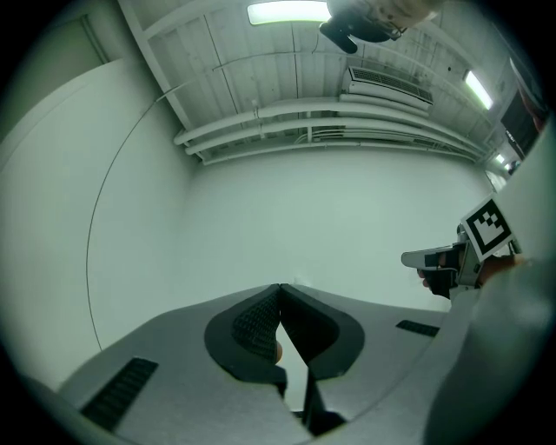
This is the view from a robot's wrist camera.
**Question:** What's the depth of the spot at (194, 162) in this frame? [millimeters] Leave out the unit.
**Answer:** 1652

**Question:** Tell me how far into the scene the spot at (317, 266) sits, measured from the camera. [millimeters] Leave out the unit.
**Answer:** 958

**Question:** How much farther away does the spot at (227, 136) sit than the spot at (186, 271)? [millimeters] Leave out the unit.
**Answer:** 243

